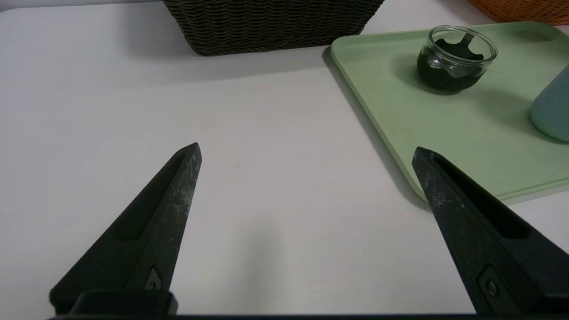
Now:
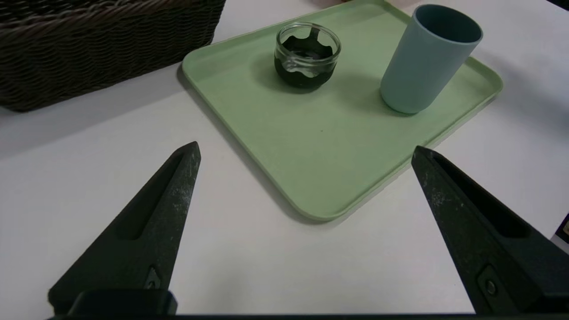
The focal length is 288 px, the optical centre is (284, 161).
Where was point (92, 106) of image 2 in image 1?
[251, 62]
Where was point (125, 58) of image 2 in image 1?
[289, 28]
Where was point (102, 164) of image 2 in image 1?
[249, 106]
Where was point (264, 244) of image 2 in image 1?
[374, 210]
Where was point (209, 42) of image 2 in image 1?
[358, 33]
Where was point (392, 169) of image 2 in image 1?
[526, 188]
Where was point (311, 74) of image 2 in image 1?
[456, 75]
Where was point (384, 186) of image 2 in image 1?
[516, 202]
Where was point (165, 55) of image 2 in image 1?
[319, 35]
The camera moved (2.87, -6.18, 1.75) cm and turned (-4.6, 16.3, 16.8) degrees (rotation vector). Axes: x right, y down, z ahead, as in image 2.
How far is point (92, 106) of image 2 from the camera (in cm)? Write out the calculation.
Match in image 1: (251, 62)
Lens distortion: small
With the camera's turn undone = (251, 62) rotated by (4.6, -16.3, -16.8) degrees = (126, 53)
Parallax in y = 53 - 106 = -53 px
Pixels from centre = 53 - 161 = -108 px
Depth = (focal length * move down - pixels from centre * move ahead) / parallax = (288 * (-6.18) - (-108) * 1.75) / (-53) = (-1779.84 - (-189)) / (-53) = -1590.84 / (-53) = 30.0 cm
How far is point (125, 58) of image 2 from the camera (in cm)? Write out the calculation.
Match in image 1: (289, 28)
Lens distortion: small
With the camera's turn undone = (289, 28) rotated by (4.6, -16.3, -16.8) degrees = (157, 8)
Parallax in y = 8 - 58 = -50 px
Pixels from centre = 8 - 161 = -153 px
Depth = (focal length * move down - pixels from centre * move ahead) / parallax = (288 * (-6.18) - (-153) * 1.75) / (-50) = (-1779.84 - (-267.75)) / (-50) = -1512.09 / (-50) = 30.2 cm
